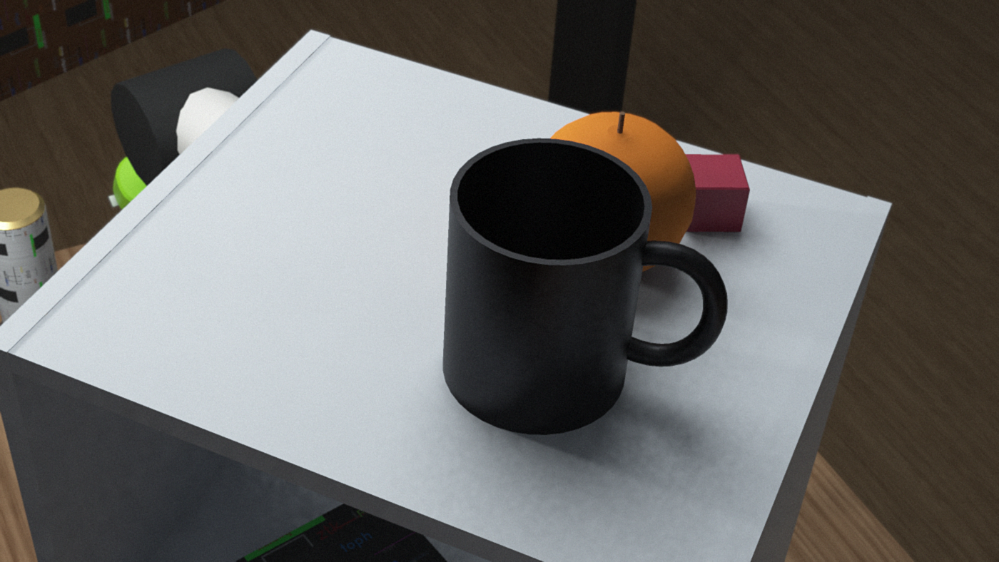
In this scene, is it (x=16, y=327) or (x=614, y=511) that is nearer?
(x=614, y=511)

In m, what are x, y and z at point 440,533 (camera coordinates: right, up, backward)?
(-0.023, -0.100, -0.580)

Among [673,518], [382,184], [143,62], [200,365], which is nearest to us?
[673,518]

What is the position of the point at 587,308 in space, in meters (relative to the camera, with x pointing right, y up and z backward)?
(0.034, -0.011, -0.569)

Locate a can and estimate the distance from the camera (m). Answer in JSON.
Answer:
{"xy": [23, 248], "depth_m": 1.197}

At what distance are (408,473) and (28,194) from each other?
72.4 centimetres

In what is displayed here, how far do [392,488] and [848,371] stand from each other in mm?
2370

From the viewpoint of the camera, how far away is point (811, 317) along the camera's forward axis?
677mm

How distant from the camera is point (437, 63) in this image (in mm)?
3564

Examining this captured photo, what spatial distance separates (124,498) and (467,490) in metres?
0.26

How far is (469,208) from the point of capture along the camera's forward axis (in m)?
0.61

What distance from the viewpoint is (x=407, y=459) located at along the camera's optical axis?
0.60 metres

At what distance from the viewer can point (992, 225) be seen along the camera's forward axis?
320.9cm

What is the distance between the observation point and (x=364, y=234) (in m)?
0.70

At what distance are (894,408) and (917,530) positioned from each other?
29.4 centimetres

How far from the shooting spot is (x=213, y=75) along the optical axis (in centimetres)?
123.5

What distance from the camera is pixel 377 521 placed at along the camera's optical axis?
2.696ft

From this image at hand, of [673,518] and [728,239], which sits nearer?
[673,518]
